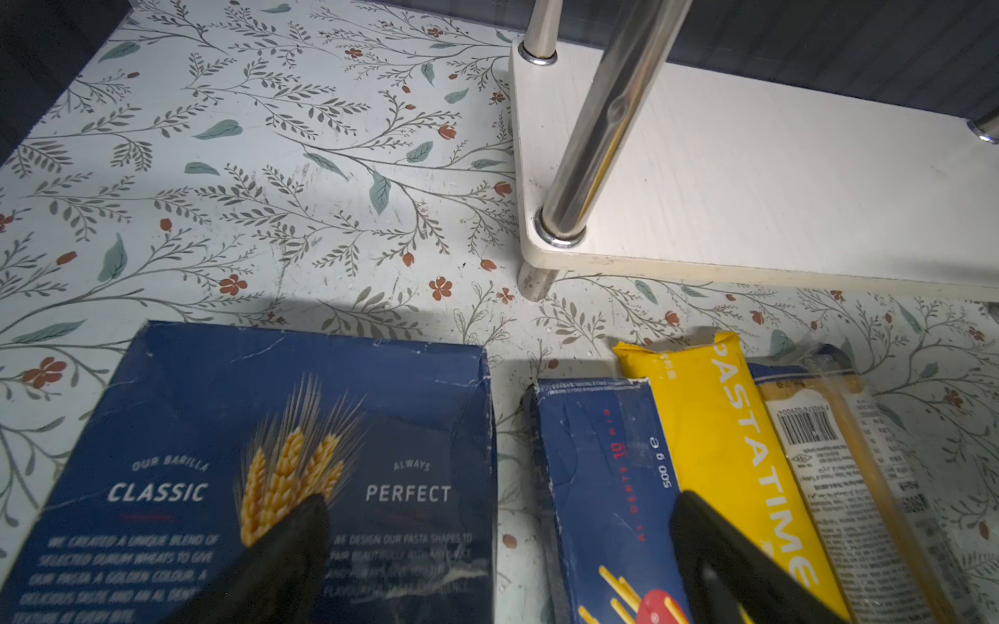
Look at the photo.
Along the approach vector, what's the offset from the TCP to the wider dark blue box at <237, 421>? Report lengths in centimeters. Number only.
3.7
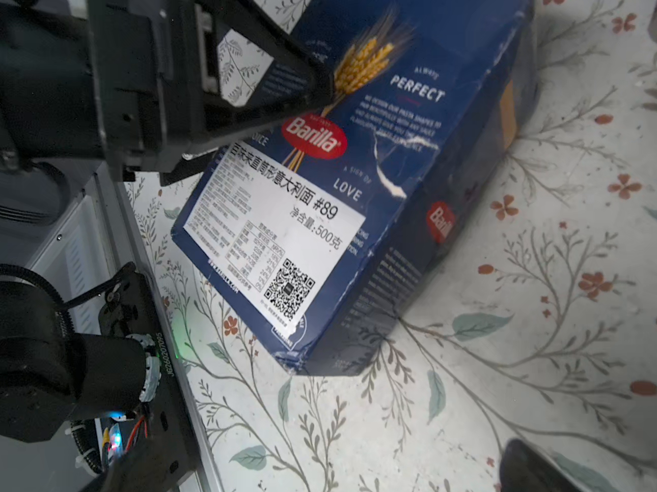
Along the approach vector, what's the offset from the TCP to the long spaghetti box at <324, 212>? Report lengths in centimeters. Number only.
10.3
